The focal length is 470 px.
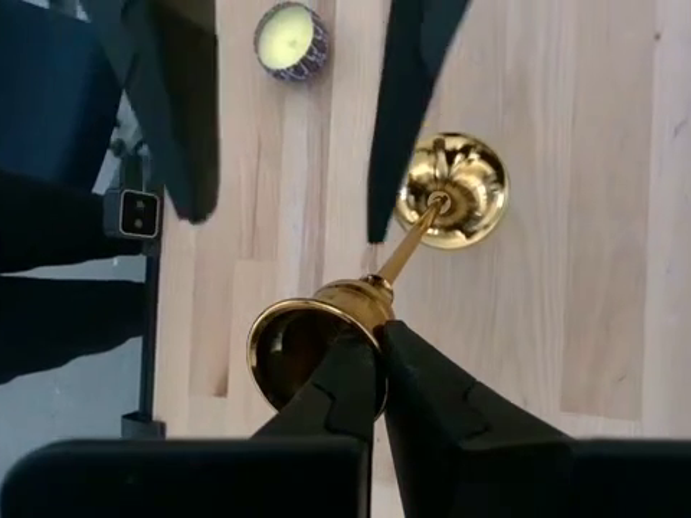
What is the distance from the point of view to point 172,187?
107 mm

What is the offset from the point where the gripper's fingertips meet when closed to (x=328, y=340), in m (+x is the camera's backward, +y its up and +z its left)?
(-0.001, 0.000, 0.011)

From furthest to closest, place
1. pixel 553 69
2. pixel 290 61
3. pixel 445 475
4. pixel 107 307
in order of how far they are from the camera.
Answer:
pixel 107 307
pixel 290 61
pixel 553 69
pixel 445 475

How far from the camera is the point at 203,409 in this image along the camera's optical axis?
0.449m

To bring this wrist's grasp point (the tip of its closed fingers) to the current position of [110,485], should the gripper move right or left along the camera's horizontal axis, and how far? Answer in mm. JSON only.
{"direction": "left", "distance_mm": 24}

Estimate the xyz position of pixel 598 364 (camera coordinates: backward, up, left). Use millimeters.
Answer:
(-321, -72, -172)

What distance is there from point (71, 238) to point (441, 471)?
2.960 feet

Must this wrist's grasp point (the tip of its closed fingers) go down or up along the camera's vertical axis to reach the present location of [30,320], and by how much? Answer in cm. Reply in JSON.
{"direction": "down", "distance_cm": 8.2}

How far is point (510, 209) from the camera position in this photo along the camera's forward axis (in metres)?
0.347

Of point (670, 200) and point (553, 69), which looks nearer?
point (670, 200)

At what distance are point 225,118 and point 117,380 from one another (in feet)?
4.598

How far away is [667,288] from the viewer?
0.308 metres

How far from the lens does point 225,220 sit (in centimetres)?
44.7

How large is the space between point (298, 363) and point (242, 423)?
0.357 m

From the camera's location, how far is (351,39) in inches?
15.88

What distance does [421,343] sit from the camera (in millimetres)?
91

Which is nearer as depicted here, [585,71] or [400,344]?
[400,344]

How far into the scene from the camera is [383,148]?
98 millimetres

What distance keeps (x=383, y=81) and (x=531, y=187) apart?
0.916 ft

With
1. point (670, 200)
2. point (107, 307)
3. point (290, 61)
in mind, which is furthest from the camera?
point (107, 307)

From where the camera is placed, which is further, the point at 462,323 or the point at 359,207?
the point at 359,207

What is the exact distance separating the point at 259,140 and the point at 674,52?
0.323 meters

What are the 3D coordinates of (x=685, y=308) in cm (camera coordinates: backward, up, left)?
(-30.3, -3.2, -21.8)

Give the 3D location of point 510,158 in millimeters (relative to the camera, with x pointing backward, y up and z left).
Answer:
(-349, 74, -122)

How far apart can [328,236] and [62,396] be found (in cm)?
171.6

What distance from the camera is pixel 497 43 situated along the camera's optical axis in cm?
35.6

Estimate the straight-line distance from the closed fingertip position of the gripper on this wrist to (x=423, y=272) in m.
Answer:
0.267
